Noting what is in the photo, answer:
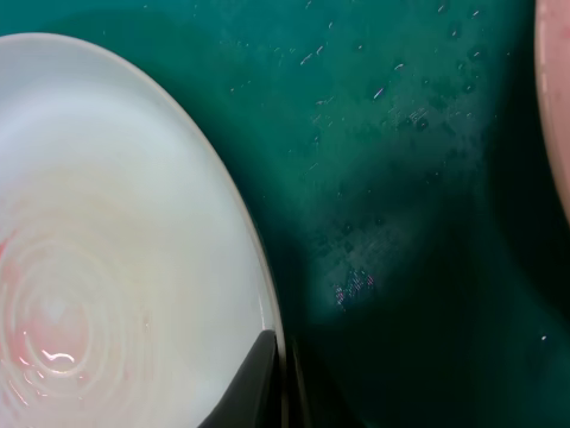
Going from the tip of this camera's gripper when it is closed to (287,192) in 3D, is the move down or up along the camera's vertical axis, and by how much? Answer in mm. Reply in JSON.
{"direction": "up", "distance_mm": 41}

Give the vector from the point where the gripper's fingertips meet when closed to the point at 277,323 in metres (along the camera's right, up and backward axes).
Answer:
(-0.001, 0.005, -0.007)

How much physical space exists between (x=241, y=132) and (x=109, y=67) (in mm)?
49

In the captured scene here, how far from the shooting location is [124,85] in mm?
119

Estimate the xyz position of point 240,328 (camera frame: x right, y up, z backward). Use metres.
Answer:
(-0.012, -0.031, -0.106)

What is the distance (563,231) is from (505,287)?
0.056ft

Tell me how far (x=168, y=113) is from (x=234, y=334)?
0.220 feet

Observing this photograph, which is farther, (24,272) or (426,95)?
(24,272)

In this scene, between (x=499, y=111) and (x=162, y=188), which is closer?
(x=499, y=111)

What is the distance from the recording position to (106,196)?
0.12m

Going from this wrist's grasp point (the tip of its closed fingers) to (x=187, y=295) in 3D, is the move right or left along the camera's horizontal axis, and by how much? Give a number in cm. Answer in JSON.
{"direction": "left", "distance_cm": 2.8}

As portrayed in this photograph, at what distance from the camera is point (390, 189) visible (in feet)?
0.32

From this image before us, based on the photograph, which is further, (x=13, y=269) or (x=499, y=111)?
(x=13, y=269)

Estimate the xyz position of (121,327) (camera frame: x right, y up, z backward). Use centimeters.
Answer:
(-5.2, -3.6, -12.1)

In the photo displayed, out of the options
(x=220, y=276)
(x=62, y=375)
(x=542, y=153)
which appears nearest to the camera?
(x=542, y=153)

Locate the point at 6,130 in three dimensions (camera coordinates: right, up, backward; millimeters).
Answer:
(-101, 30, -137)

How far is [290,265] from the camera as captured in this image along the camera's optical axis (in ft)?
0.35

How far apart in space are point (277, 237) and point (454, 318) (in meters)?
0.05

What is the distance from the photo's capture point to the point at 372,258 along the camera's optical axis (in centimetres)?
9.8

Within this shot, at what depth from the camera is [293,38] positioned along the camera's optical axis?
0.354 ft

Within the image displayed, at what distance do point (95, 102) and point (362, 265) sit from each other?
0.10 metres

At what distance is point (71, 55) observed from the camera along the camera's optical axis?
0.400 feet

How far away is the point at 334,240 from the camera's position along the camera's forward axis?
0.10 metres

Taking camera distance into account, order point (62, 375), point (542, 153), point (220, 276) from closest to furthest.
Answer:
1. point (542, 153)
2. point (220, 276)
3. point (62, 375)

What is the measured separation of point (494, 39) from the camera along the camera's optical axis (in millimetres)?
89

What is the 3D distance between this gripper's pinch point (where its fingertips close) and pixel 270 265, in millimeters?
23
